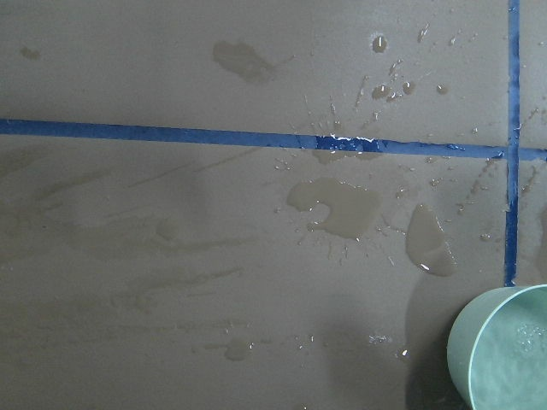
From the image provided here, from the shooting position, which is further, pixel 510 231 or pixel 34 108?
pixel 510 231

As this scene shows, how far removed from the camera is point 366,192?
298 mm

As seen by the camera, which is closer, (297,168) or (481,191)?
(297,168)

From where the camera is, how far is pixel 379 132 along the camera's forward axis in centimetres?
29.9

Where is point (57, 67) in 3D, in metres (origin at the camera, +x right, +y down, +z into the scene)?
(-0.143, -0.093, 0.263)

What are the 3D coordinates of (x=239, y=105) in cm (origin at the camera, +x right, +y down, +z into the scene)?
(-2.4, -7.2, 28.2)

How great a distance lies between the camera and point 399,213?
0.991 feet

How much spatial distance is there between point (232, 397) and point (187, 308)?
0.072m

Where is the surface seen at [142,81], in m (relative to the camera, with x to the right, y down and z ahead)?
(-0.090, -0.086, 0.272)

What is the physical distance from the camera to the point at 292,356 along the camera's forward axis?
0.950 ft

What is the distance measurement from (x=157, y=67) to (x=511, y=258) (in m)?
0.306

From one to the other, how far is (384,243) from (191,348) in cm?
16.0

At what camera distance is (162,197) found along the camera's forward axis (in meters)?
0.274

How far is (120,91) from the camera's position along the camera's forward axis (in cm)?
27.0

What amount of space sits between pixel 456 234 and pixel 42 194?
0.986 feet

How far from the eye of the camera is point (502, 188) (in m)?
0.315

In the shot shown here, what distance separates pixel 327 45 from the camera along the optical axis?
292 mm

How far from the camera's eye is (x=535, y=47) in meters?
0.319

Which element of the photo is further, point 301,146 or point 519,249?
point 519,249

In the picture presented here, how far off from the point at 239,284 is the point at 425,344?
15.1 cm

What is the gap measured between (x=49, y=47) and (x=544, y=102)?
1.226ft
